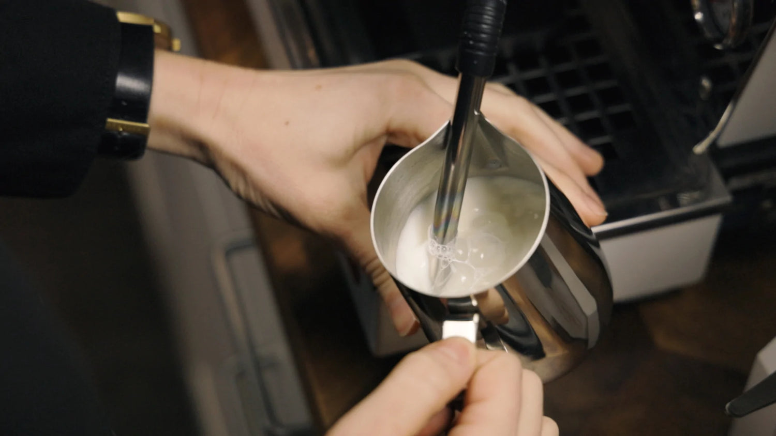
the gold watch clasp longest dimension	0.036m.
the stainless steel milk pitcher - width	0.099m.
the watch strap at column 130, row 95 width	0.017m.
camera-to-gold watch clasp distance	0.511m.
